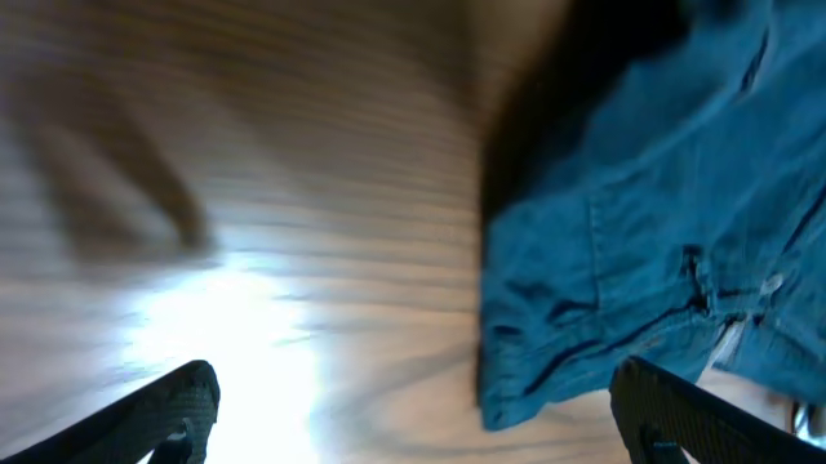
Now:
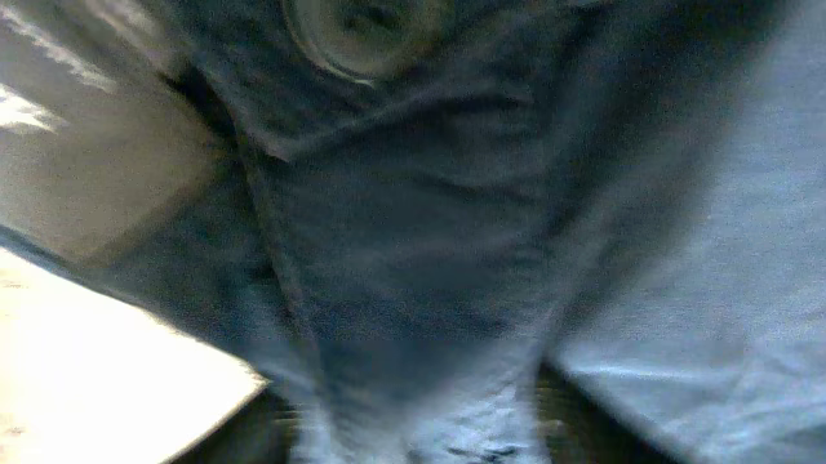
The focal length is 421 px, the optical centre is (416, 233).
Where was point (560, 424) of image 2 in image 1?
on the gripper
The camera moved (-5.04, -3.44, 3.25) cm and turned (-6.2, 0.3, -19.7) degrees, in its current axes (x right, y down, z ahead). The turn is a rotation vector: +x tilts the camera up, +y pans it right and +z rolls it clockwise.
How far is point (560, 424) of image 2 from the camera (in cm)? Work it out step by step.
Match in image 1: it moves with the camera, so can't triangulate
Depth by eye ≈ 6.7 cm
